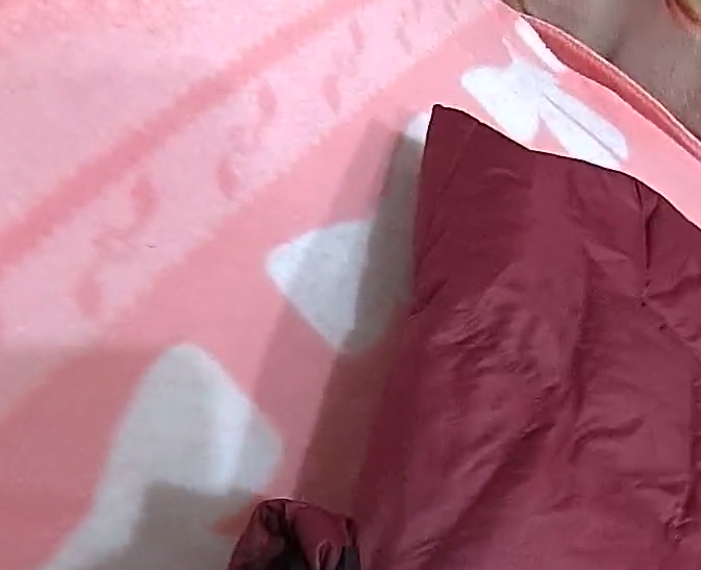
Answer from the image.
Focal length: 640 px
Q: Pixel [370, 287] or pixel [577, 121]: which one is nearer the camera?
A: It looks like pixel [370, 287] is nearer.
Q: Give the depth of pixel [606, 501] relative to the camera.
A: Its depth is about 15.8 cm.
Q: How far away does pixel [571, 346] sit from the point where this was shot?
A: 19.4 cm.
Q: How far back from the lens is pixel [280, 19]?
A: Roughly 21.7 cm.
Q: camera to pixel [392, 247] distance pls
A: 20.1 cm from the camera.
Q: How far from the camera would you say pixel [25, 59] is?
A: 16.2 cm or so.
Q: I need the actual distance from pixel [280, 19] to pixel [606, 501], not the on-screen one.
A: 18.9 cm
